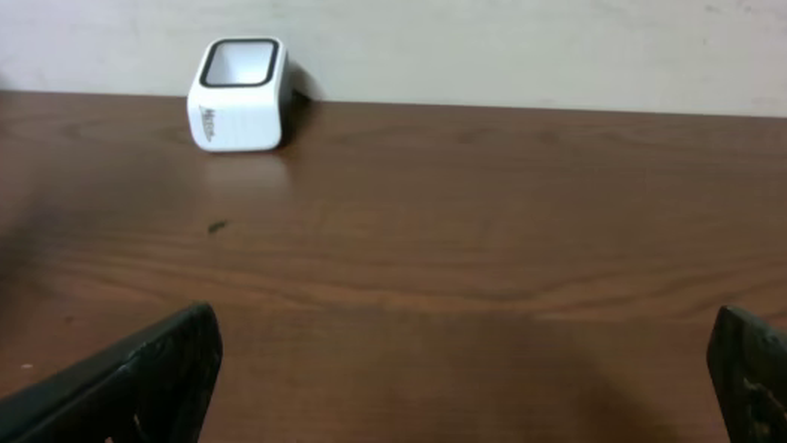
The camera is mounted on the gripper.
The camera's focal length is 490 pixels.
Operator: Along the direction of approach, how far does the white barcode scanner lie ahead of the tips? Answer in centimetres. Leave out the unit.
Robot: 39
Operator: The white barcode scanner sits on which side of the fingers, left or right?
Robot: left
